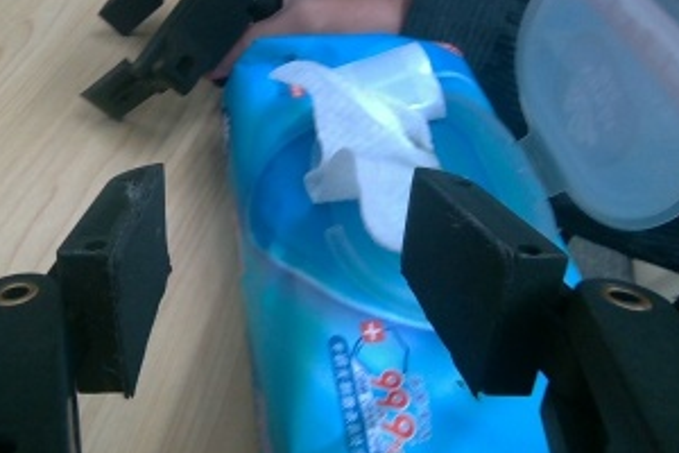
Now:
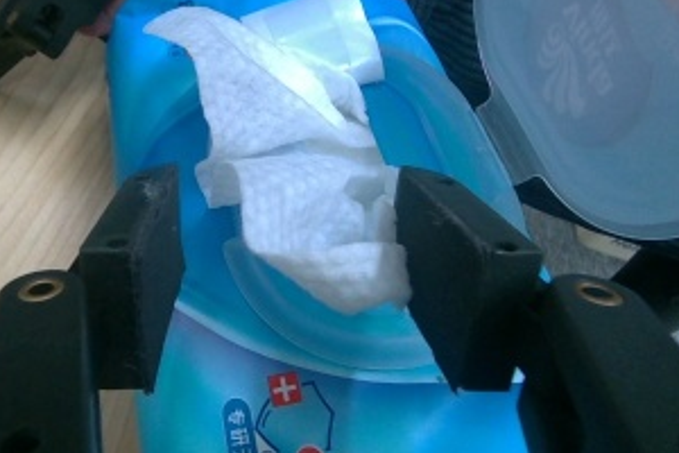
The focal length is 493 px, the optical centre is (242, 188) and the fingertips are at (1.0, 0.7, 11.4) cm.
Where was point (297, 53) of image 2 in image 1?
[380, 96]
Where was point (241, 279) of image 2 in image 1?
[339, 256]
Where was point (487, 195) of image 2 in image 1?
[525, 207]
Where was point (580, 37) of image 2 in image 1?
[592, 89]
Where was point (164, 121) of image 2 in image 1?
[277, 142]
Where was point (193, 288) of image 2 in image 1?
[306, 260]
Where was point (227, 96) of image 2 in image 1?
[333, 124]
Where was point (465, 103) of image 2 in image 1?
[510, 137]
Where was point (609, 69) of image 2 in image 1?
[612, 111]
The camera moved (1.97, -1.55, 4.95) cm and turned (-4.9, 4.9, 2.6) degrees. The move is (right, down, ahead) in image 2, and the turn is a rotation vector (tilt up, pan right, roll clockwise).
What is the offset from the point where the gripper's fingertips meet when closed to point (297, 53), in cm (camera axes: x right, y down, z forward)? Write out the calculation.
Same point in image 1: (380, 96)
Lens distortion: small
With the camera's turn undone = (380, 96) rotated by (4.9, -4.9, -2.6) degrees = (333, 49)
Parallax in x = 333 - 297 = 36 px
Pixels from centre = 333 - 242 = 91 px
Depth = (focal length · move right - pixels from centre · move ahead) / parallax = (493 · 1.97 - 91 · 4.95) / 36 = (971.21 - 450.45) / 36 = 520.76 / 36 = 14.5 cm
Right of the camera = (x - centre x) · depth / focal length = (297 - 242) · 14.5 / 493 = 1.6 cm
Down from the camera = (y - centre y) · depth / focal length = (53 - 188) · 14.5 / 493 = -4.0 cm
From the fingertips = (right, down, depth) - fingertips = (1.6, -4.0, 14.5) - (1.0, 0.7, 11.4) = (0.6, -4.7, 3.1) cm
Is that point where the fingertips would close? no
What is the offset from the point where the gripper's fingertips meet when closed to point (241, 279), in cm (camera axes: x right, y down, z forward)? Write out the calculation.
Same point in image 1: (339, 256)
Lens distortion: small
With the camera's turn undone = (339, 256) rotated by (4.9, -4.9, -2.6) degrees = (297, 209)
Parallax in y = 209 - 279 = -70 px
Pixels from centre = 209 - 188 = 21 px
Depth = (focal length · move down - pixels from centre · move ahead) / parallax = (493 · (-1.55) - 21 · 4.95) / (-70) = (-764.15 - 103.95) / (-70) = -868.1 / (-70) = 12.4 cm
Right of the camera = (x - centre x) · depth / focal length = (241 - 242) · 12.4 / 493 = 0.0 cm
Down from the camera = (y - centre y) · depth / focal length = (279 - 188) · 12.4 / 493 = 2.3 cm
From the fingertips = (right, down, depth) - fingertips = (0.0, 2.3, 12.4) - (1.0, 0.7, 11.4) = (-1.0, 1.6, 1.0) cm
Is that point where the fingertips would close? maybe
